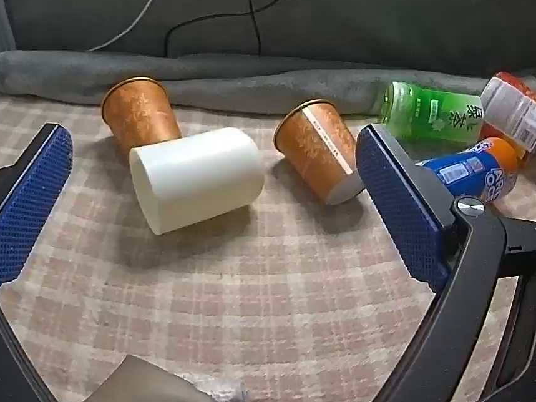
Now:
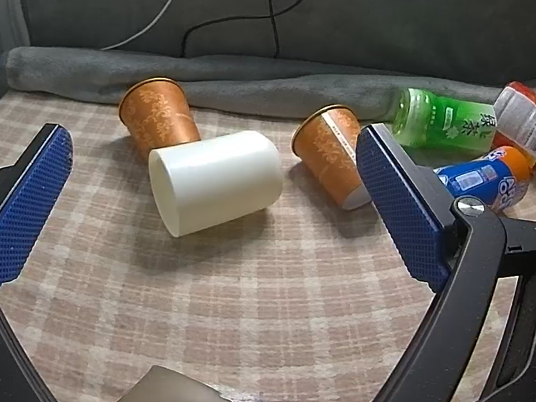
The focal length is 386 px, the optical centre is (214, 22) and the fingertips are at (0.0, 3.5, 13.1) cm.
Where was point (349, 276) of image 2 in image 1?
[333, 271]
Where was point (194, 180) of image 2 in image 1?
[174, 177]
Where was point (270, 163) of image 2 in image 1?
[251, 159]
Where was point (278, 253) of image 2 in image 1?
[261, 249]
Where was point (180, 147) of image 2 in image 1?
[159, 145]
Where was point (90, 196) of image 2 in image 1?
[74, 195]
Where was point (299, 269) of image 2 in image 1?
[283, 265]
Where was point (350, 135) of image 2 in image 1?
[331, 130]
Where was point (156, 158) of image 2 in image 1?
[135, 157]
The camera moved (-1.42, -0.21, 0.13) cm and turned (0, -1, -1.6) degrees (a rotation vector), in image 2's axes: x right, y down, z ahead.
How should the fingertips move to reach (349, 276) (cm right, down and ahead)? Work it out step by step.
Same point in image 1: (333, 271)
Lens distortion: too large to triangulate
Depth ≈ 23.9 cm
Right of the camera ≈ 10.5 cm
Down from the camera ≈ 19.8 cm
From the fingertips = (right, down, depth) - fingertips = (10.5, 19.8, 23.9) - (0.0, 3.5, 13.1) = (10.5, 16.3, 10.8) cm
Would closing now pinch that exact spot? no
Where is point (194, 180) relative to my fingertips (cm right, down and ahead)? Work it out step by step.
Same point in image 1: (174, 177)
Lens distortion: too large to triangulate
Depth ≈ 25.9 cm
Right of the camera ≈ -1.4 cm
Down from the camera ≈ 11.3 cm
From the fingertips = (right, down, depth) - fingertips = (-1.4, 11.3, 25.9) - (0.0, 3.5, 13.1) = (-1.4, 7.8, 12.8) cm
Would closing now pinch that exact spot? no
